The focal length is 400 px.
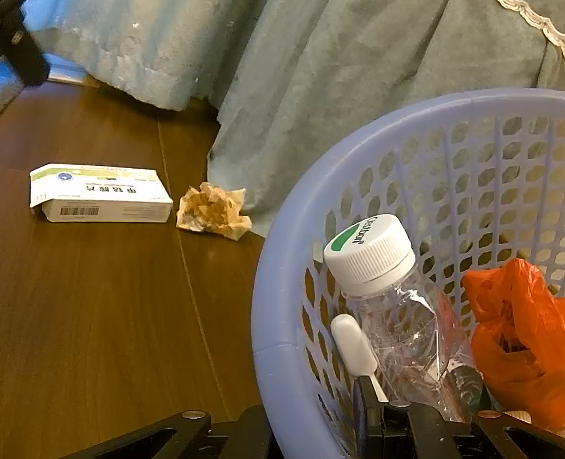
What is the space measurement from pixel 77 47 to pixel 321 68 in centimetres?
54.4

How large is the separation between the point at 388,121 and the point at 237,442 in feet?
0.478

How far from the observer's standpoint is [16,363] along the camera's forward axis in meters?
0.202

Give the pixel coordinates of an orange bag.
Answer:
(552, 353)

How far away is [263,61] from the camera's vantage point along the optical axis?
49.9 cm

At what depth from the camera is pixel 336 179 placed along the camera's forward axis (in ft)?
0.512

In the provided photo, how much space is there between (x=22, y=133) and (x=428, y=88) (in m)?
0.488

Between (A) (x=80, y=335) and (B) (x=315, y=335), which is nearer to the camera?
(B) (x=315, y=335)

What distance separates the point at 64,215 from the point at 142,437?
1.036ft

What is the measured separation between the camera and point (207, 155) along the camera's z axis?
1.964 feet

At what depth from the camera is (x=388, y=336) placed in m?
0.128

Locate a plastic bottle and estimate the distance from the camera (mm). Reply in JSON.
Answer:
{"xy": [393, 309], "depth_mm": 130}

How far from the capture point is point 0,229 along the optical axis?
291mm

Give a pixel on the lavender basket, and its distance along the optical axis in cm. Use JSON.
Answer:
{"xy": [279, 293], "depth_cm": 11.6}

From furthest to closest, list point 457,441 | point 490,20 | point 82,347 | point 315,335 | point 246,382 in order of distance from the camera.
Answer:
point 490,20 > point 246,382 > point 82,347 > point 315,335 > point 457,441

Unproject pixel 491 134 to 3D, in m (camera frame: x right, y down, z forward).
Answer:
(0.102, -0.051, 0.182)

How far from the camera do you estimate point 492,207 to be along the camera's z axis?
0.657 ft

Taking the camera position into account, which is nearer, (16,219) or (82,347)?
(82,347)

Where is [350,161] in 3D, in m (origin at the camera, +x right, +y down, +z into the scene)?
(0.026, -0.027, 0.161)

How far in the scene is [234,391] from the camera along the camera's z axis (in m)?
0.257
